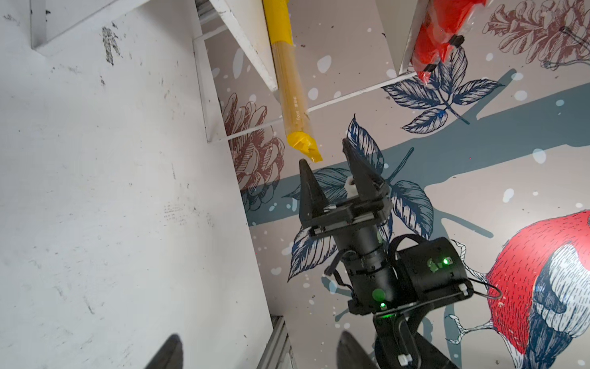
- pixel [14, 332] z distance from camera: 15 cm
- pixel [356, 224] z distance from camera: 34 cm
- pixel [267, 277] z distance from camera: 66 cm
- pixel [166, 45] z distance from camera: 41 cm
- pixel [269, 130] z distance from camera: 63 cm
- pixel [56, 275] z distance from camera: 18 cm
